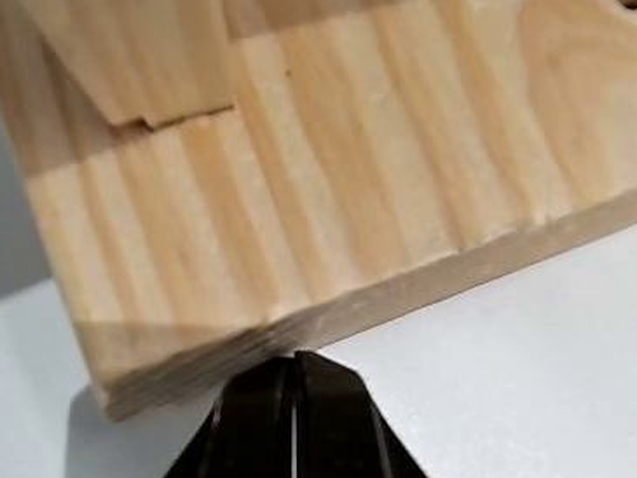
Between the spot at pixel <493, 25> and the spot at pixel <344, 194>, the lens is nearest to the spot at pixel <344, 194>.
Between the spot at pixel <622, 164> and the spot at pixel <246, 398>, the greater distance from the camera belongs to the spot at pixel <622, 164>.
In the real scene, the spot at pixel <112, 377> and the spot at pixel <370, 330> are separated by 5.6 cm, point to point.
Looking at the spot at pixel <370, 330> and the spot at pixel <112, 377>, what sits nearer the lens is the spot at pixel <112, 377>.
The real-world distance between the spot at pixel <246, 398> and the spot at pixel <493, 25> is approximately 9.0 cm.
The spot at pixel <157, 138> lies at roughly 9.6 cm from the camera.
